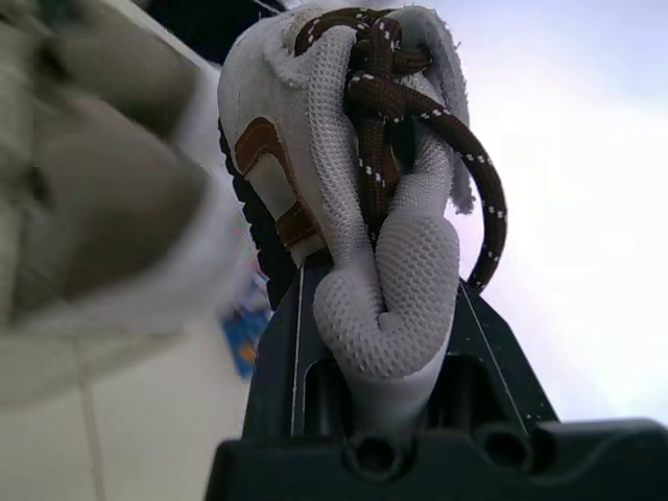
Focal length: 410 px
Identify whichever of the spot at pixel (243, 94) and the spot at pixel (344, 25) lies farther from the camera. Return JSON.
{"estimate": "spot at pixel (243, 94)"}
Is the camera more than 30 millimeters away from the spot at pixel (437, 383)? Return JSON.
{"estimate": true}
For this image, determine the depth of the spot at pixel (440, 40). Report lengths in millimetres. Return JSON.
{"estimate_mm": 79}
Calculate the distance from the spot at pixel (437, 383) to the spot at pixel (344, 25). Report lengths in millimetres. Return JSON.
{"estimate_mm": 68}
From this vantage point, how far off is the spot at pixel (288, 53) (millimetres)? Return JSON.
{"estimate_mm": 84}
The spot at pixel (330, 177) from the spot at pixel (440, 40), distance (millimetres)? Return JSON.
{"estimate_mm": 37}
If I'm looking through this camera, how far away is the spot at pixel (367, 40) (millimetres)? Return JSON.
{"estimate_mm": 75}
